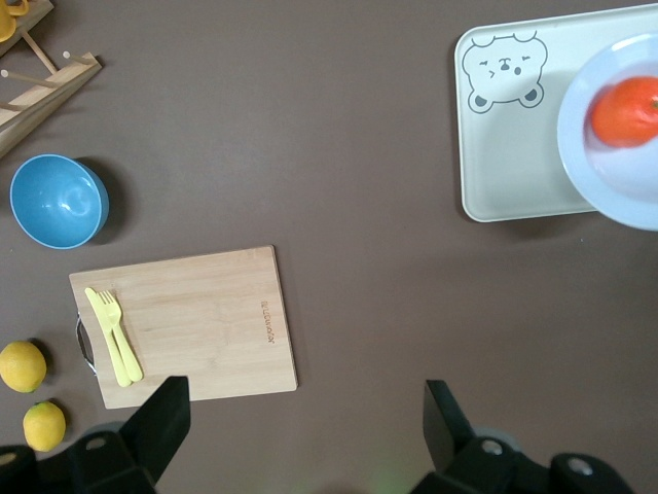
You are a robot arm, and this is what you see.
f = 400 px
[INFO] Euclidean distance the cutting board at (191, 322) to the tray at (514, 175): 53.7 cm
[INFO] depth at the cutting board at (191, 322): 62.8 cm
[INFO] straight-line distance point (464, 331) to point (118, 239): 56.1 cm
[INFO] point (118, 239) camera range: 62.1 cm
